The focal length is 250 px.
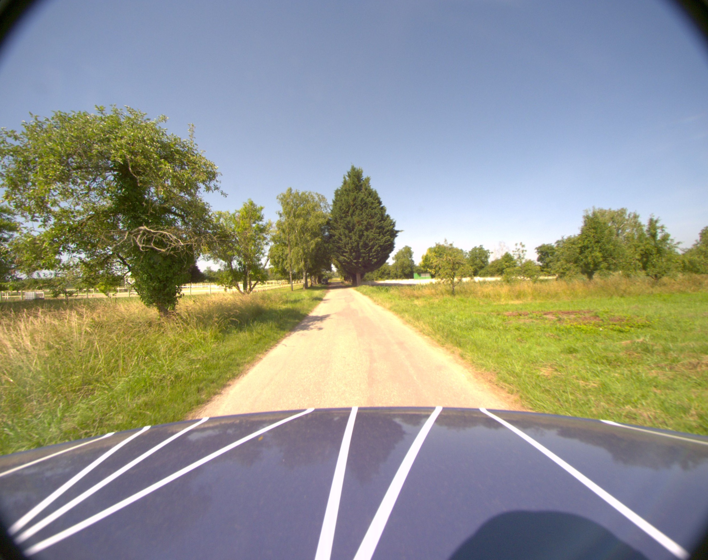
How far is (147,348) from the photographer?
6082 mm

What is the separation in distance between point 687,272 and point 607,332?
21086 millimetres

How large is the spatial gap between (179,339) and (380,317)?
6942 millimetres

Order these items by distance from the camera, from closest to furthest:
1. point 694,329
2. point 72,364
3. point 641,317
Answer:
1. point 72,364
2. point 694,329
3. point 641,317

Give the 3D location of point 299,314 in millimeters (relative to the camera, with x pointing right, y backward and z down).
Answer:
(-2495, -11134, 1435)

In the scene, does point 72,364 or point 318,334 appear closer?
point 72,364

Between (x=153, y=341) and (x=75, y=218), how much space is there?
12.5 feet

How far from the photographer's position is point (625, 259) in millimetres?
16204

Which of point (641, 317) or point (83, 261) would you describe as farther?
point (641, 317)

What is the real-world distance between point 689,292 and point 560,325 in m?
15.5

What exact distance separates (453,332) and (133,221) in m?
9.02

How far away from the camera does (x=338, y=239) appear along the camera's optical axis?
35770 mm

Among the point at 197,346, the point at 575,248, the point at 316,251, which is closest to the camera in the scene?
the point at 197,346

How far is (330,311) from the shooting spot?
12.9 metres

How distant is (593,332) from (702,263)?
58.8 ft

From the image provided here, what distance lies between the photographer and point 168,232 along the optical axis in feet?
22.6

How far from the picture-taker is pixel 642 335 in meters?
6.73

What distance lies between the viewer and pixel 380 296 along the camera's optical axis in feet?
61.9

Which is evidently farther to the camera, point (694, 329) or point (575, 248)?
point (575, 248)

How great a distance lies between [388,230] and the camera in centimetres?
3568

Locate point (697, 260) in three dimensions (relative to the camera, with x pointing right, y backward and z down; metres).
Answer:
(21.39, -15.54, -1.36)

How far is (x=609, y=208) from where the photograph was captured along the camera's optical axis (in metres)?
53.4

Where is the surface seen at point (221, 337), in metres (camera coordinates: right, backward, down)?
(-3.79, -7.04, 1.56)
